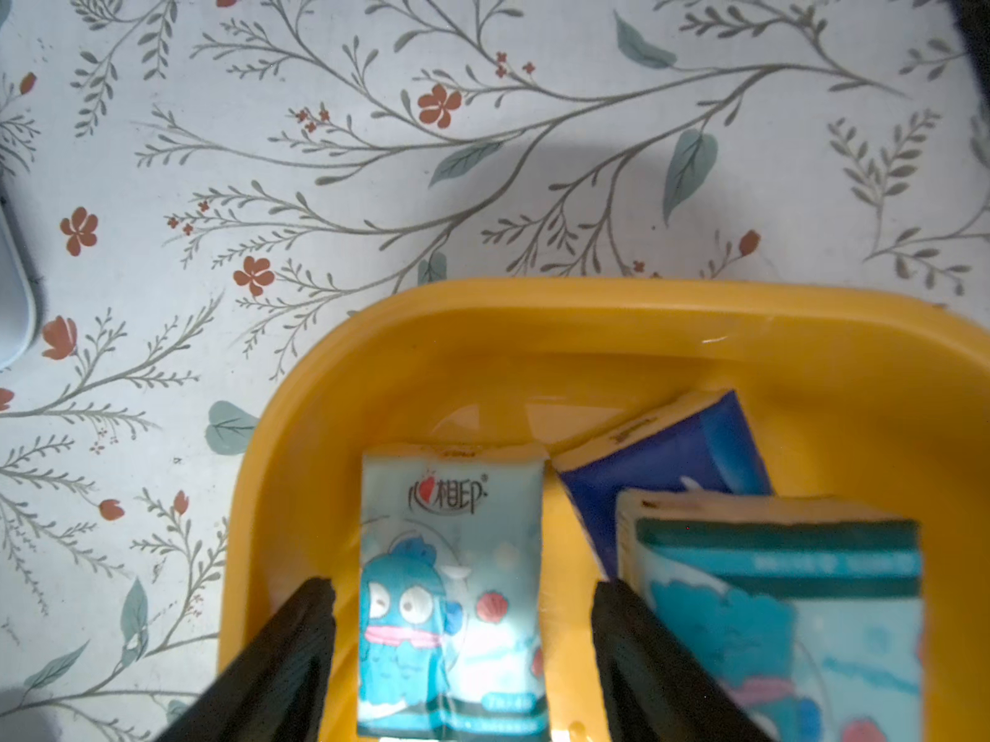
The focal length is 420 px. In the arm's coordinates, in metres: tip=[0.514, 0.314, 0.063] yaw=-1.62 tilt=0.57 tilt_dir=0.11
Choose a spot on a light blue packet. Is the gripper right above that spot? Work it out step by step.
Light blue packet: at (445, 526)
Spot straight below the gripper: (474, 586)
Error right in the image ≈ -0.007 m
Error up in the image ≈ 0.014 m
Image right, in the arm's axes = (cos(yaw), sin(yaw)) = (cos(-1.62), sin(-1.62)) = (-0.049, -0.999)
Image up, in the arm's axes = (-sin(yaw), cos(yaw)) = (0.999, -0.049)
Move = error right × image right + error up × image up = -0.007 × (-0.049, -0.999) + 0.014 × (0.999, -0.049) = (0.014, 0.006) m
Target = tip + move = (0.514, 0.314) + (0.014, 0.006) = (0.528, 0.320) m
Distance to move = √(0.014² + 0.006²) = 0.015 m
Lined up (within 0.02 m)? 0.015 < 0.02, so yes
